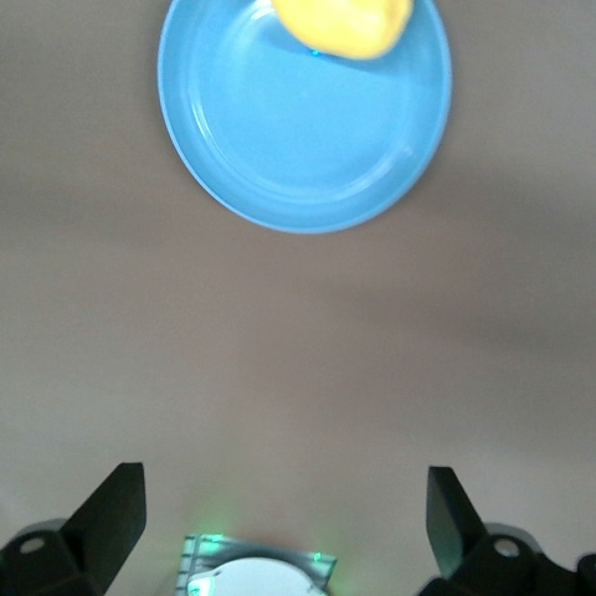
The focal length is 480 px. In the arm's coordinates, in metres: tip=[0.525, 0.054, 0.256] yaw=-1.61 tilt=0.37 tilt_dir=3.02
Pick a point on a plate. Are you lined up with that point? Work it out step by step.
Plate: pixel (294, 135)
Going straight down, the gripper lands at: (313, 230)
Offset right in the picture ≈ -0.013 m
Offset up in the picture ≈ 0.072 m
Picture right, in the arm's axes = (cos(yaw), sin(yaw)) = (cos(-1.61), sin(-1.61)) = (-0.039, -0.999)
Picture up, in the arm's axes = (-sin(yaw), cos(yaw)) = (0.999, -0.039)
Move = offset right × picture right + offset up × picture up = -0.013 × (-0.039, -0.999) + 0.072 × (0.999, -0.039) = (0.072, 0.010) m
New position = tip + move = (0.525, 0.054) + (0.072, 0.010) = (0.597, 0.064) m
Distance to move = √(0.072² + 0.010²) = 0.073 m
Lined up (within 0.02 m)? 0.073 ≥ 0.02, so no
